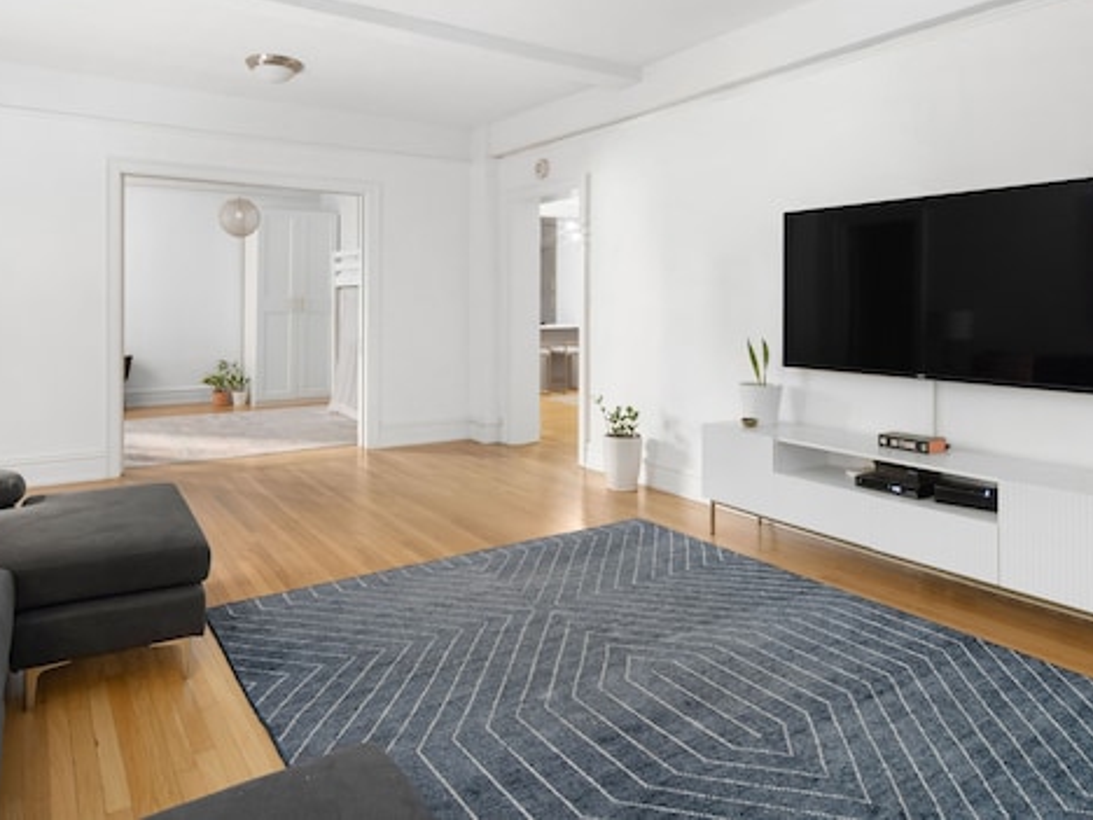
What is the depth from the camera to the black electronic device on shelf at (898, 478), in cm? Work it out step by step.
Edges: (855, 473), (933, 488)
Physical size parallel to the image plane: about 34.1 cm
Size in the image = sqrt((933 - 855)^2 + (488 - 473)^2) = 79 px
Focal length: about 770 px
Distance from the camera = focal length * physical size / size in the image = 770 * 34.1 / 79 = 332.4 cm
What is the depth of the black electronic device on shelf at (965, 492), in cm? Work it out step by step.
Edges: (933, 487), (998, 499)
Physical size parallel to the image plane: about 26.7 cm
Size in the image = sqrt((998 - 933)^2 + (499 - 487)^2) = 66 px
Distance from the camera = focal length * physical size / size in the image = 770 * 26.7 / 66 = 311.5 cm
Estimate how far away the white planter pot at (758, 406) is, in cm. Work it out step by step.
Edges: (760, 382), (760, 425)
Physical size parallel to the image plane: about 22.4 cm
Size in the image = 425 - 382 = 43 px
Distance from the camera = focal length * physical size / size in the image = 770 * 22.4 / 43 = 401.1 cm
